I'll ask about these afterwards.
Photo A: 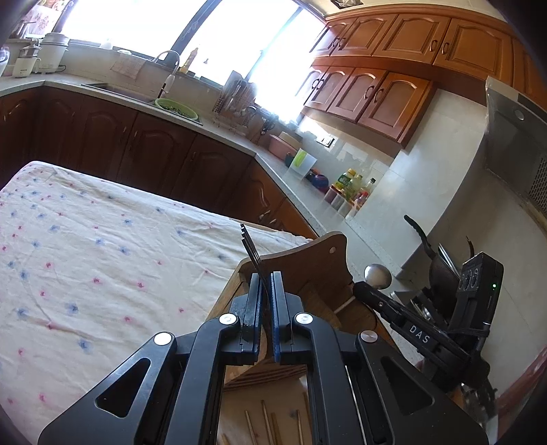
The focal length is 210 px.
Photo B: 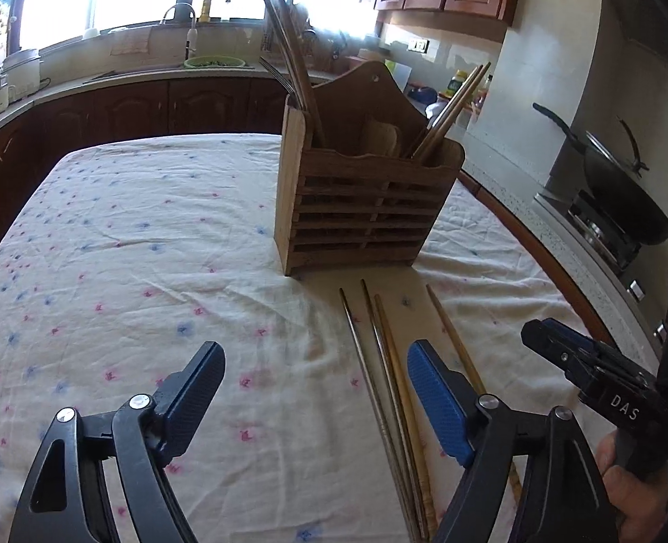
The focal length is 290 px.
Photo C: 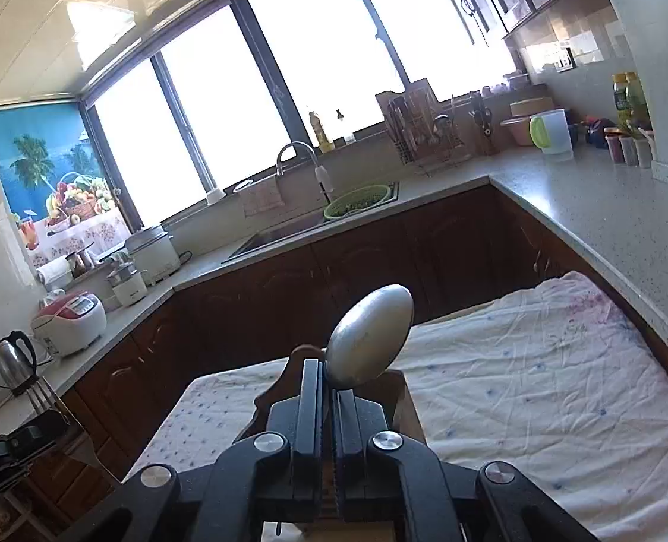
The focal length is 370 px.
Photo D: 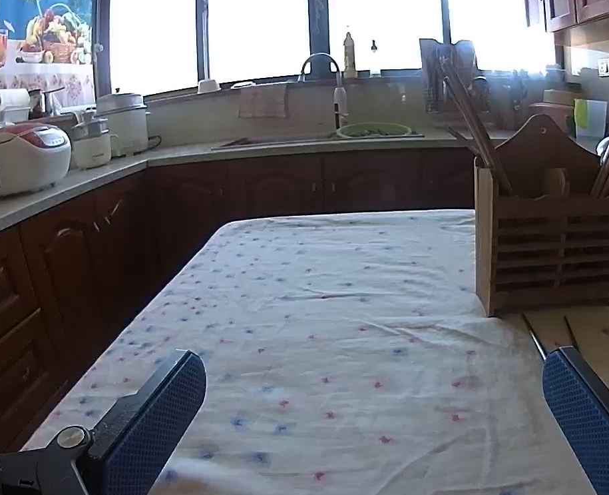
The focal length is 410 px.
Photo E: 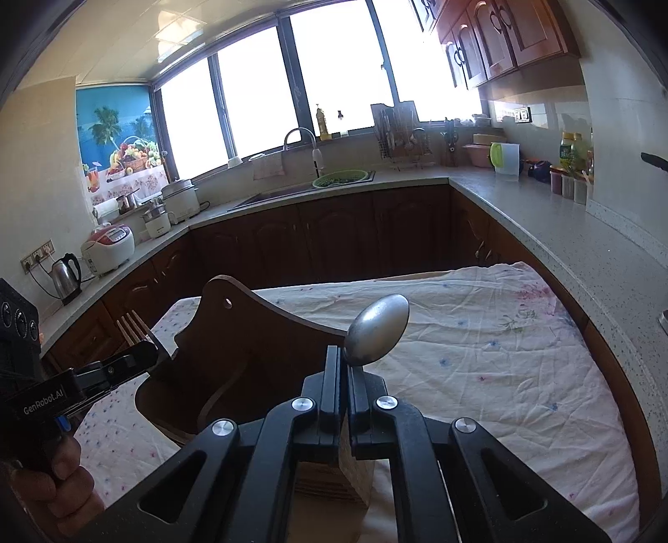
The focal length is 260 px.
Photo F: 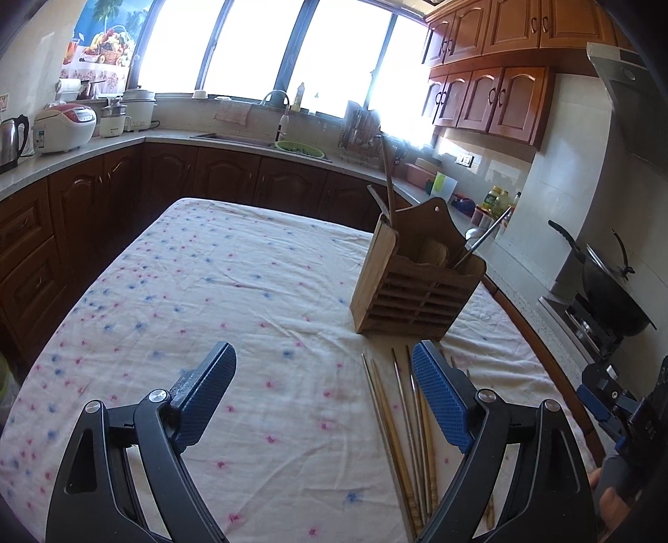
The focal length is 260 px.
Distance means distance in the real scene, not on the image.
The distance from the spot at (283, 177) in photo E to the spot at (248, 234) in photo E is five hundred fourteen millimetres.
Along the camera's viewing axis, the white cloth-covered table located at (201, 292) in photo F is two hundred ninety-eight millimetres out.
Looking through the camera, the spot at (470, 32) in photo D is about one thousand seven hundred sixty-four millimetres away.
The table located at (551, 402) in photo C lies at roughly three hundred thirteen millimetres from the camera.
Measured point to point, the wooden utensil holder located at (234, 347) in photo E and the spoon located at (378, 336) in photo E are eighty-nine millimetres apart.
